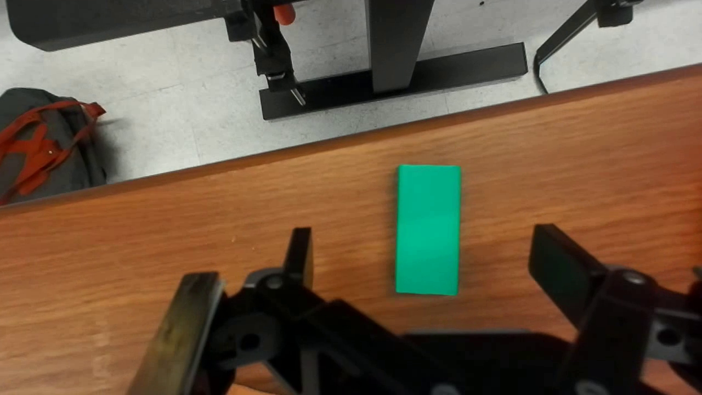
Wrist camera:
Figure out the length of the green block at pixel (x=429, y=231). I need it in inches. 2.6in end to end.
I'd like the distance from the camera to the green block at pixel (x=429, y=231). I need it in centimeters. About 20.2cm from the camera.
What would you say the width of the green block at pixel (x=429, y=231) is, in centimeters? Maybe 3.1cm.
